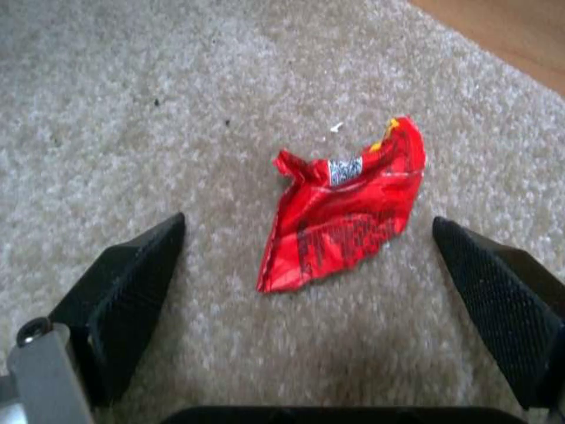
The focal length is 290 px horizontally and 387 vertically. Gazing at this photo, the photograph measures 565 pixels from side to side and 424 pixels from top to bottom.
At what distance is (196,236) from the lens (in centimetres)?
11.3

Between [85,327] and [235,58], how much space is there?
13.2 centimetres

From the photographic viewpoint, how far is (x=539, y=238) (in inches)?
4.75

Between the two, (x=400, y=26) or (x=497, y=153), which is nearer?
(x=497, y=153)

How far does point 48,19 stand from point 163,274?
158mm

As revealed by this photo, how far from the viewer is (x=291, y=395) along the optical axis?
0.09 metres

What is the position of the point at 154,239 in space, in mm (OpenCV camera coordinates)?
(-43, 7, 94)

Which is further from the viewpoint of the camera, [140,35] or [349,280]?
[140,35]

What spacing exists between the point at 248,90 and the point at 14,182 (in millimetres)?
107

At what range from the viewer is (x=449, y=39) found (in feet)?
0.60

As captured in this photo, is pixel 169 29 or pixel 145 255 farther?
pixel 169 29

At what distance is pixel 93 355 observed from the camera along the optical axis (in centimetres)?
6.7

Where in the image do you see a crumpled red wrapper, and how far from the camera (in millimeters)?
(342, 212), 111 millimeters

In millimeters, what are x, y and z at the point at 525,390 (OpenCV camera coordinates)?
(63, 35, 74)

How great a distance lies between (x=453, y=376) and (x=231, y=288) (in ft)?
0.26

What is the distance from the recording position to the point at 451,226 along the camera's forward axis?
10.8 centimetres

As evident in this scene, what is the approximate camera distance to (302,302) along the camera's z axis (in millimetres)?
104

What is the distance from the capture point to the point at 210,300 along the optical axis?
0.336 ft
